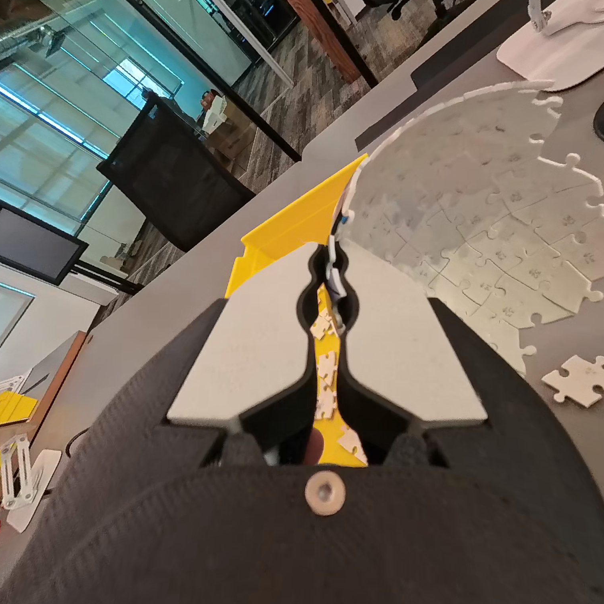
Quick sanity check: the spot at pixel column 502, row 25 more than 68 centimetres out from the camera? nope
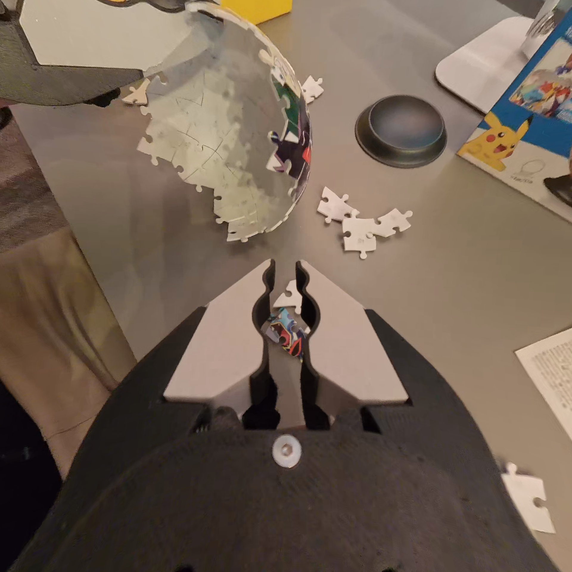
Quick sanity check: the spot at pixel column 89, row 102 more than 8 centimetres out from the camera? yep
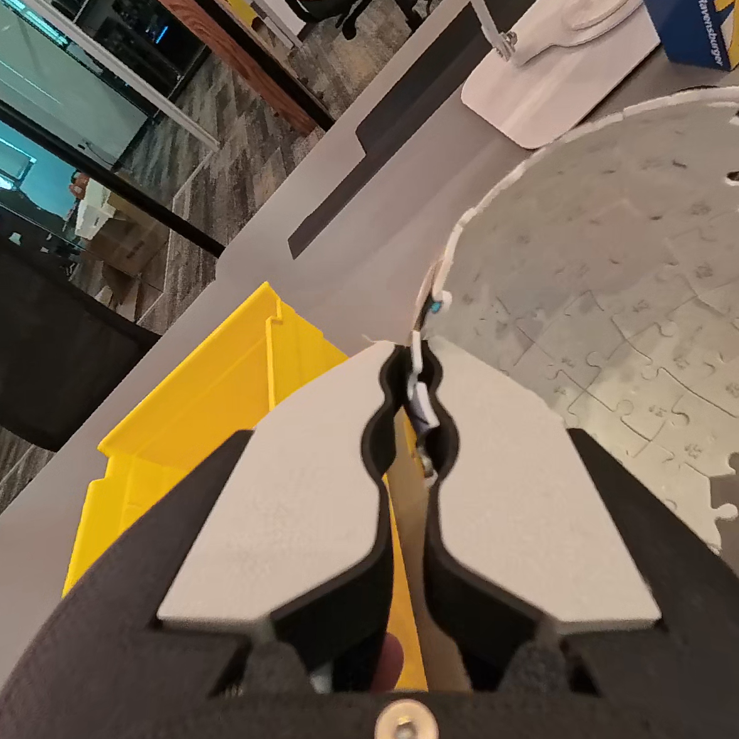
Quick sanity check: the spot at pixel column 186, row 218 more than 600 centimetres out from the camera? nope
